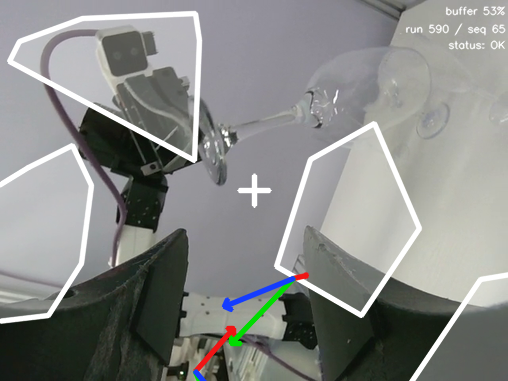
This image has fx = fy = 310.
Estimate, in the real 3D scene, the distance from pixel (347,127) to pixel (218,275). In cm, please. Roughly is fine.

About 74 cm

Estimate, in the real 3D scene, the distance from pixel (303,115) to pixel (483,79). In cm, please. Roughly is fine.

About 44 cm

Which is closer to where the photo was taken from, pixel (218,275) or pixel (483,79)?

Pixel (483,79)

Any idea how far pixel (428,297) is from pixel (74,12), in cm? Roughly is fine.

About 87 cm

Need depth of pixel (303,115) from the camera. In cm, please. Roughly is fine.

About 25 cm

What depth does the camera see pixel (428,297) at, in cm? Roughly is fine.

About 7 cm

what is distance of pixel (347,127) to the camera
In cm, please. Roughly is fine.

About 25 cm

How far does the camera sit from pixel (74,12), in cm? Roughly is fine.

About 69 cm

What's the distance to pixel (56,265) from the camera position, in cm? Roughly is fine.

About 80 cm

